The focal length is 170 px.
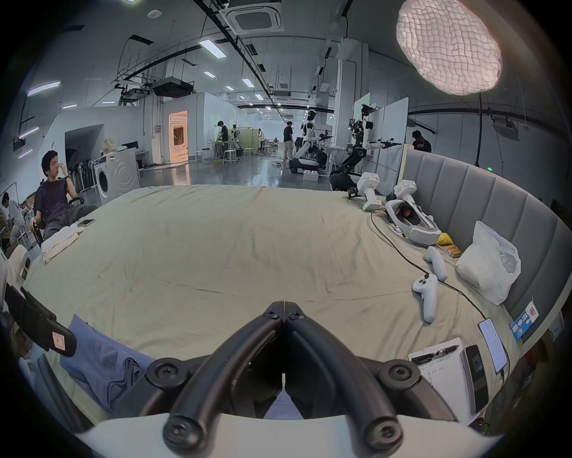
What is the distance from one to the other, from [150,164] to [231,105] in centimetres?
424.1

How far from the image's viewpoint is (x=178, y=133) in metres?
5.588

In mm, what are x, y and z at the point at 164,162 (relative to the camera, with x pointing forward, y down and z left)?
(5705, -2886, 5260)

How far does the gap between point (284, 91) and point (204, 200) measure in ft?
24.732

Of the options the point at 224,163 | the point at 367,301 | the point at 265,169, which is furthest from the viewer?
the point at 224,163

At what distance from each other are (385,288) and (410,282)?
0.089 metres

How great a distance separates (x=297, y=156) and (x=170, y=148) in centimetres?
574.3

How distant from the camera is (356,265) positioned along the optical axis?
1.301 feet

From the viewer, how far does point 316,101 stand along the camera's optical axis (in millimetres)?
5618

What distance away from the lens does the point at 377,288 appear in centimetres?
32.8

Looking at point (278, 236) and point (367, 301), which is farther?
point (278, 236)

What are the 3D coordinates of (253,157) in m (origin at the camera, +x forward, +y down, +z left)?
(5.984, -2.705, 1.242)

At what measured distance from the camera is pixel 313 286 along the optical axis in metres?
0.332

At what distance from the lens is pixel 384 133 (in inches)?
97.88

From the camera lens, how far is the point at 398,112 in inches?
74.46

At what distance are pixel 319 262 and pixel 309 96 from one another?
25.487 feet

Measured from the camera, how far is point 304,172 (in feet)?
11.036

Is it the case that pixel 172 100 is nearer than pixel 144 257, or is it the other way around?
pixel 144 257

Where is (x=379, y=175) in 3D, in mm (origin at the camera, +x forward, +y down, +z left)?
(2824, -1036, -1793)

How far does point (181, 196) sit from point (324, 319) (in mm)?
874

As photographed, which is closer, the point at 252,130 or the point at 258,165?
the point at 258,165

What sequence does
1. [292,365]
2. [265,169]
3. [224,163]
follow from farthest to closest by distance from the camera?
1. [224,163]
2. [265,169]
3. [292,365]

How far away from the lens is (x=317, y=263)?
1.304 ft
